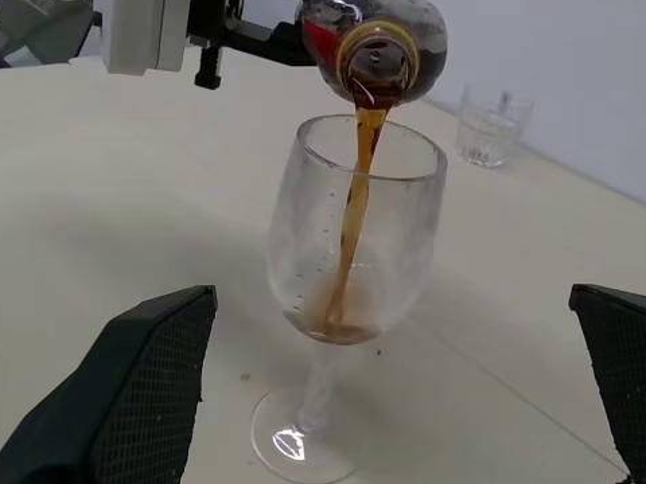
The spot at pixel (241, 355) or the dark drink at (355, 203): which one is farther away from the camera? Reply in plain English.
That's the spot at pixel (241, 355).
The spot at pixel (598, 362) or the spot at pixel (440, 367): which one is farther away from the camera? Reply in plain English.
That's the spot at pixel (440, 367).
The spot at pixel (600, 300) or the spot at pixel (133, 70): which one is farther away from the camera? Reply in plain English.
That's the spot at pixel (133, 70).
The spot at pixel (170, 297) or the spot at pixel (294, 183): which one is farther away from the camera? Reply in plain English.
That's the spot at pixel (294, 183).
